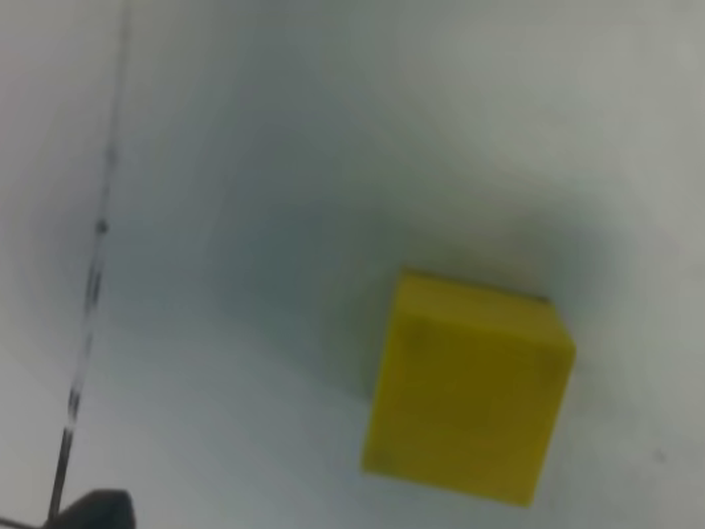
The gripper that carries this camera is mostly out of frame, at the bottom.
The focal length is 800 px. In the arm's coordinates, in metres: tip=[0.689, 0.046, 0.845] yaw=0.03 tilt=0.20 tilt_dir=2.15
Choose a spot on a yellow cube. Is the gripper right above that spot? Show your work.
Yellow cube: pixel (468, 390)
Where the gripper would land: (447, 446)
Gap right in the image ≈ 0.004 m
Gap up in the image ≈ 0.012 m
Image right, in the arm's axes = (cos(yaw), sin(yaw)) = (cos(0.03), sin(0.03)) = (1.000, 0.030)
Image up, in the arm's axes = (-sin(yaw), cos(yaw)) = (-0.030, 1.000)
Move = gap right × image right + gap up × image up = 0.004 × (1.000, 0.030) + 0.012 × (-0.030, 1.000) = (0.004, 0.012) m
New position = tip + move = (0.689, 0.046) + (0.004, 0.012) = (0.693, 0.058) m
Length of the move = √(0.004² + 0.012²) = 0.013 m
Lined up (within 0.02 m)? 0.013 < 0.02, so yes
